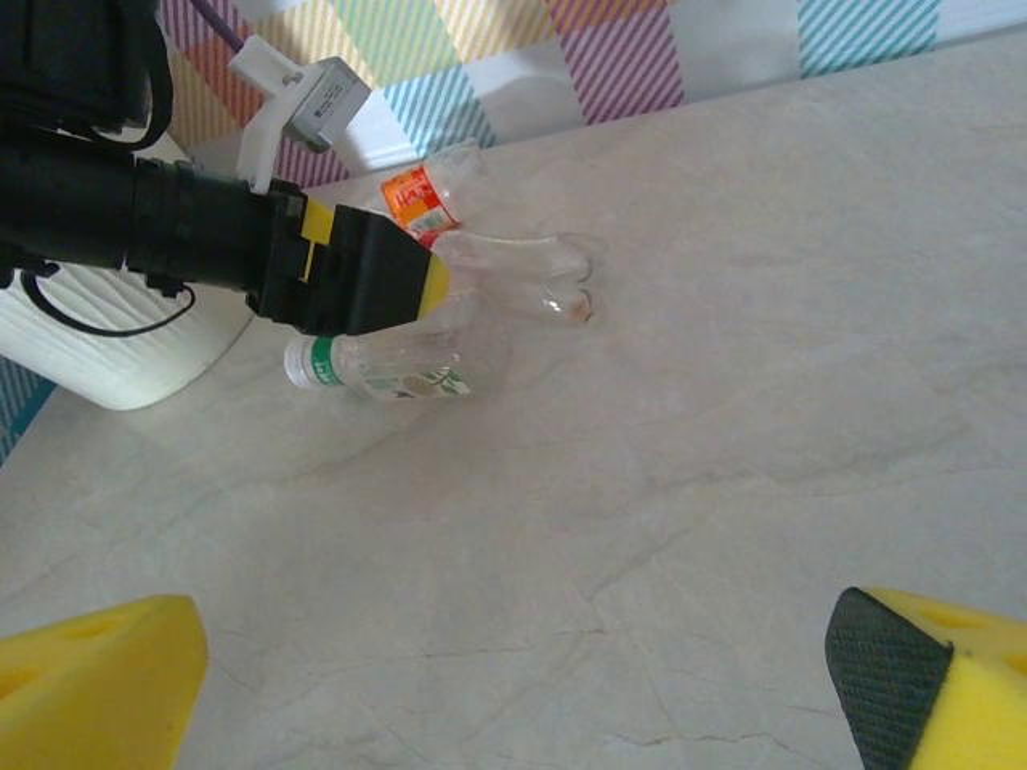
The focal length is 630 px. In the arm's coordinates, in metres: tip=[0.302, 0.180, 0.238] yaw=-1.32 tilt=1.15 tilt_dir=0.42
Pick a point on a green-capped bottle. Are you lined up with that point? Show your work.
Green-capped bottle: at (377, 369)
Where the gripper would land if lowered straight down: below the picture
Gap right in the picture ≈ -0.163 m
Gap up in the picture ≈ 0.236 m
Picture right, in the arm's axes = (cos(yaw), sin(yaw)) = (cos(-1.32), sin(-1.32)) = (0.248, -0.969)
Picture up, in the arm's axes = (-sin(yaw), cos(yaw)) = (0.969, 0.248)
Move = gap right × picture right + gap up × picture up = -0.163 × (0.248, -0.969) + 0.236 × (0.969, 0.248) = (0.188, 0.216) m
New position = tip + move = (0.302, 0.180) + (0.188, 0.216) = (0.490, 0.396) m
Length of the move = √(0.188² + 0.216²) = 0.286 m
Lined up (within 0.02 m)? 0.286 ≥ 0.02, so no
